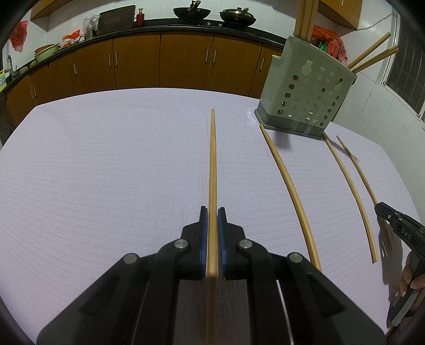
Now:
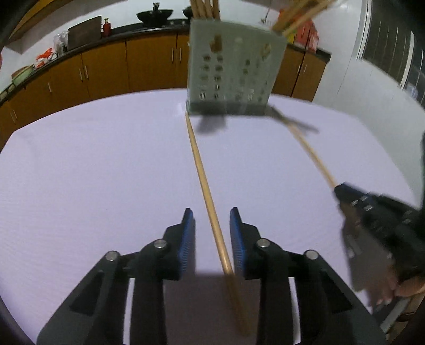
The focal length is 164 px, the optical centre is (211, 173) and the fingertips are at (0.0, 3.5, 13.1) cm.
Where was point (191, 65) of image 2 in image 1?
[279, 81]
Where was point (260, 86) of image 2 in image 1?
[326, 112]
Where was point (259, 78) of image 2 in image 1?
[327, 105]
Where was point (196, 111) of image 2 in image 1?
[270, 124]
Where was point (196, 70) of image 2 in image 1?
[284, 86]
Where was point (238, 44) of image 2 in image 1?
[321, 72]
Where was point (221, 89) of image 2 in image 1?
[297, 109]
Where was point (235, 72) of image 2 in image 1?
[312, 96]
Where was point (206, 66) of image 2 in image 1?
[293, 85]
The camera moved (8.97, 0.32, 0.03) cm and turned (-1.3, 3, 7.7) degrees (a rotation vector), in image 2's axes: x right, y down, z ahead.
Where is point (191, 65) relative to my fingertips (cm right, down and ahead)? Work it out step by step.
Match in image 1: (279, 81)
Lens distortion: too large to triangulate
Depth ~ 17.7 cm
Right of the camera ~ -2.6 cm
Down from the camera ~ -13.9 cm
From the fingertips = (right, down, depth) - fingertips = (-2.6, -13.9, 17.7) - (0.0, 3.5, 13.1) = (-2.6, -17.4, 4.6) cm
Between the fingers? no
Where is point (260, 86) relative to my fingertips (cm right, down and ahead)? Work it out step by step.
Match in image 1: (326, 112)
Lens distortion: too large to triangulate
Depth ~ 21.6 cm
Right of the camera ~ 7.5 cm
Down from the camera ~ -13.2 cm
From the fingertips = (right, down, depth) - fingertips = (7.5, -13.2, 21.6) - (0.0, 3.5, 13.1) = (7.5, -16.7, 8.5) cm
Between the fingers? no
